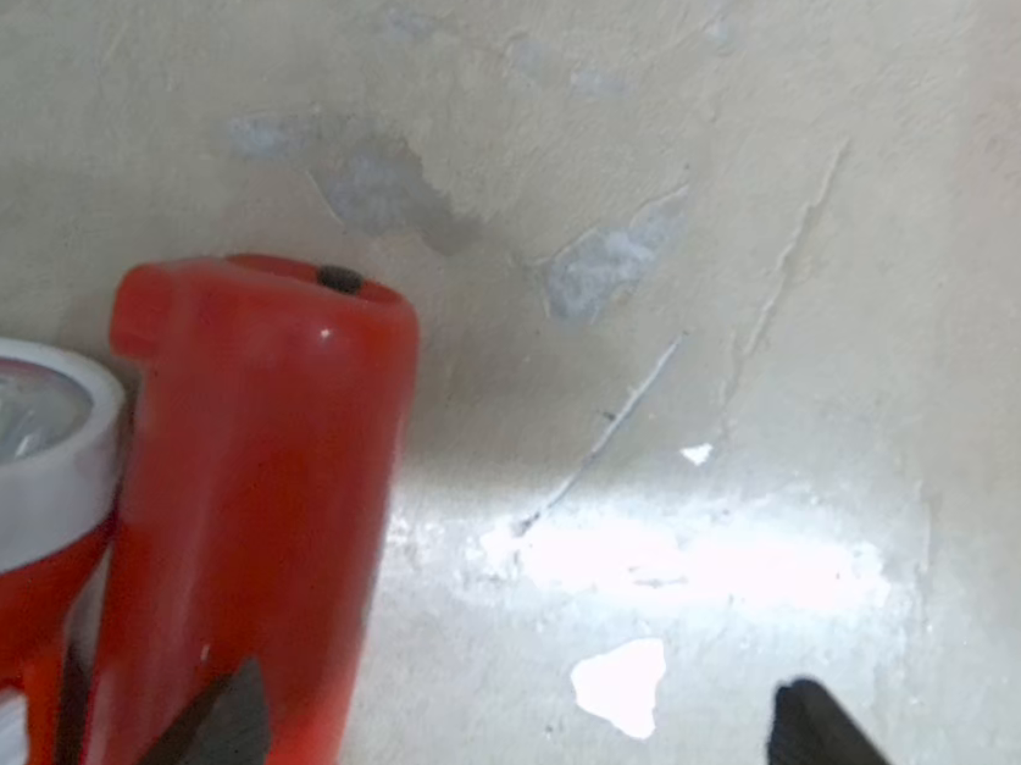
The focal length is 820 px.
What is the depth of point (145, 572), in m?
0.10
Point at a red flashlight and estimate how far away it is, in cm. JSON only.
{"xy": [272, 349], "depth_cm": 10.0}
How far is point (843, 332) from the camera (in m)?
0.14
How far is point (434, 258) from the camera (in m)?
0.13
